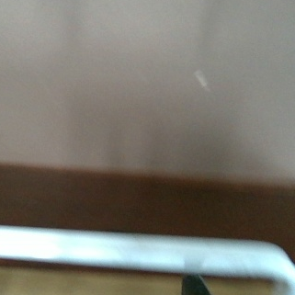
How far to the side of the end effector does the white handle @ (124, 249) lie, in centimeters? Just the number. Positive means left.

-2.2

